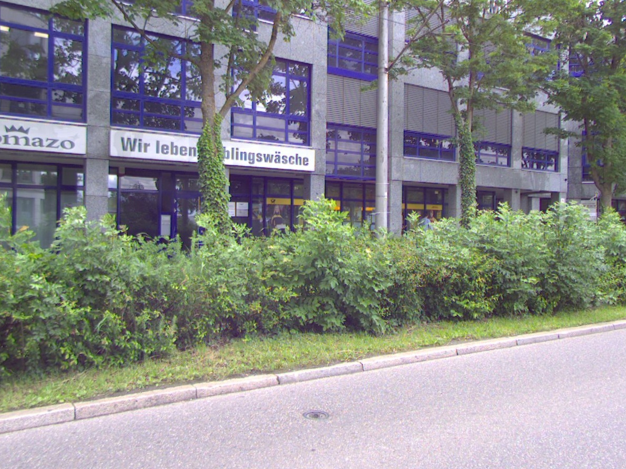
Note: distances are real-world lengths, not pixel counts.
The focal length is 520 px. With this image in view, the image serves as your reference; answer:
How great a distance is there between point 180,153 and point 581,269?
10.7 m

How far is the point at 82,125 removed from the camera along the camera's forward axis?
44.3 ft

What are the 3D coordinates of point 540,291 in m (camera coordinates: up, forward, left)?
(-0.91, 9.04, -3.80)

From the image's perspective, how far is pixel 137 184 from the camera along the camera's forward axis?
56.3ft

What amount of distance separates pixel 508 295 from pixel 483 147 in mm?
16628

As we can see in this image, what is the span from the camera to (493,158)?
23960mm

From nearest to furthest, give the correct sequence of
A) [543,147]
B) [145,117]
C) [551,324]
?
[551,324] → [145,117] → [543,147]

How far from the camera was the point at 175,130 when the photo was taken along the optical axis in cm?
1506

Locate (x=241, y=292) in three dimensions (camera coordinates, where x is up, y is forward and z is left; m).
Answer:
(-0.66, 6.10, 0.85)

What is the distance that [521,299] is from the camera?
29.0 feet

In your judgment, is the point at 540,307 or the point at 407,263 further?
the point at 540,307

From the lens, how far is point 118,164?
1664 cm

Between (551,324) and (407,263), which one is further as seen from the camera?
(551,324)

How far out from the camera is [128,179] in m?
17.0

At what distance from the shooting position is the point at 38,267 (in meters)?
4.84

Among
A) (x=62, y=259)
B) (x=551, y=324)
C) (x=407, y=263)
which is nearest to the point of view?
(x=62, y=259)

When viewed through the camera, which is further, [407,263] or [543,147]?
[543,147]

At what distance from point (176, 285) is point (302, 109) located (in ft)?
44.6

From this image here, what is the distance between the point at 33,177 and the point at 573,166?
29861 mm

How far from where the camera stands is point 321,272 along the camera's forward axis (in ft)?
20.9

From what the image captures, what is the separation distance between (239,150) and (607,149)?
13629 mm

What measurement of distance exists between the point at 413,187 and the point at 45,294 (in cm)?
2645

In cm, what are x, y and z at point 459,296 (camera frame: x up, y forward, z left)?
(-86, 772, -211)
